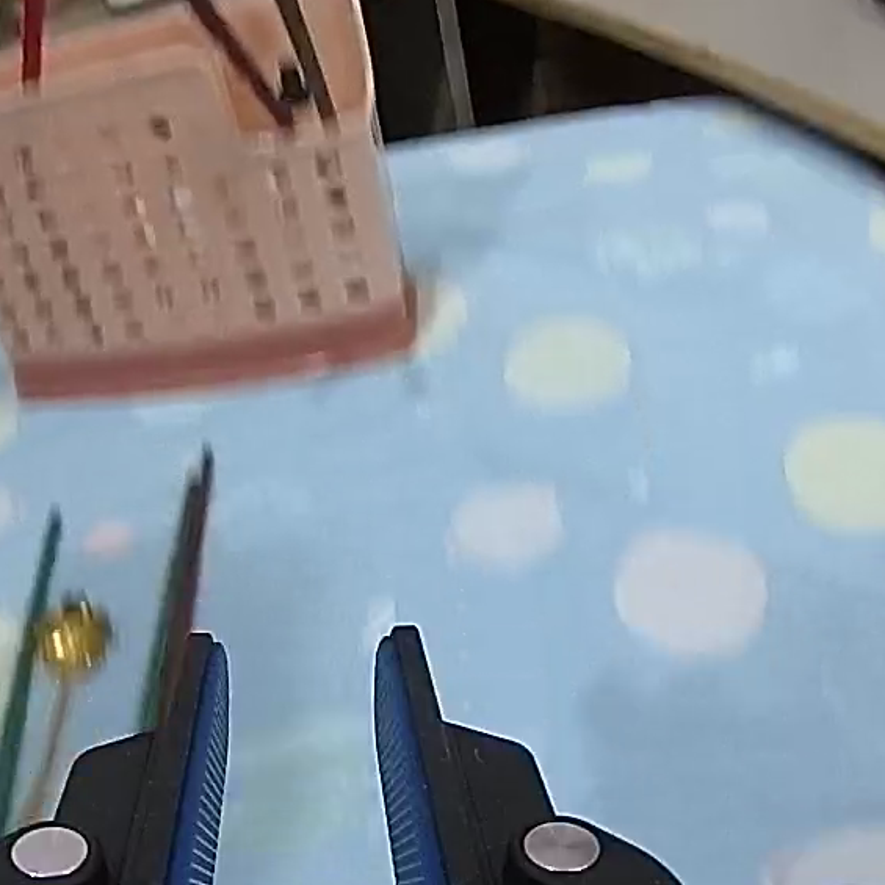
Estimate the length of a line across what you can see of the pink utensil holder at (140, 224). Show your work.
True size ≈ 15.8 cm
Opposite edges: (124, 20), (190, 387)
Apparent size = sqrt((190 - 124)^2 + (387 - 20)^2) = 373 px
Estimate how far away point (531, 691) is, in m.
0.261
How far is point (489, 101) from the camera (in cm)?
88.1
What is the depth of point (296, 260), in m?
0.375
